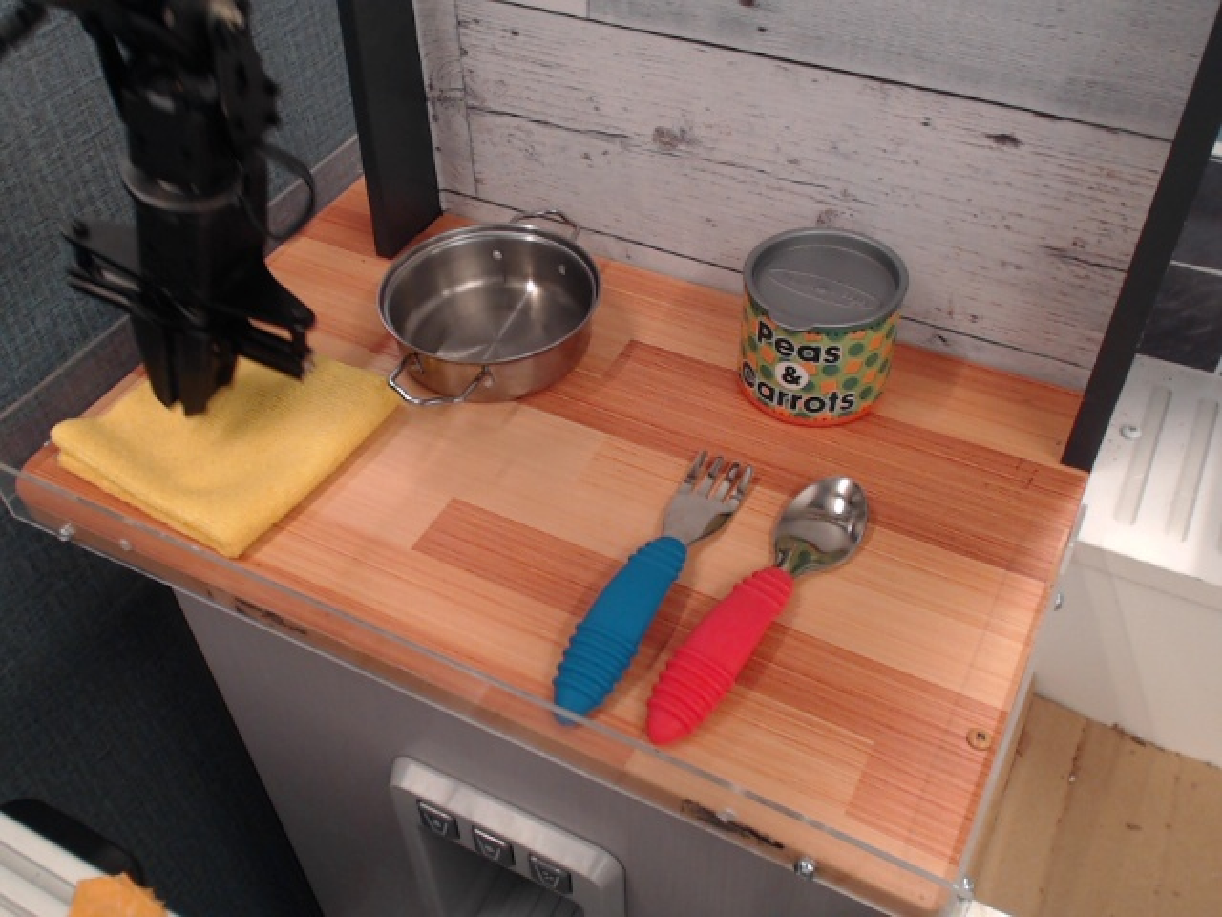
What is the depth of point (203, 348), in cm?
45.0
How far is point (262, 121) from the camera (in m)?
0.412
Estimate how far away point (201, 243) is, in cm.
41.9
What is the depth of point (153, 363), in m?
0.466
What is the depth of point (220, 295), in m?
0.440
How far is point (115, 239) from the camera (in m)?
0.448
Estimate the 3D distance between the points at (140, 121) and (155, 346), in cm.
10.0
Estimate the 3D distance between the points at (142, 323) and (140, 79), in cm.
10.1
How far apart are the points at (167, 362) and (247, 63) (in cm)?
13.8
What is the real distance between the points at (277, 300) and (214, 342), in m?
0.030
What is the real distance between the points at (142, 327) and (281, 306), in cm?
5.8
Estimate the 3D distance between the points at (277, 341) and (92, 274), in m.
0.079
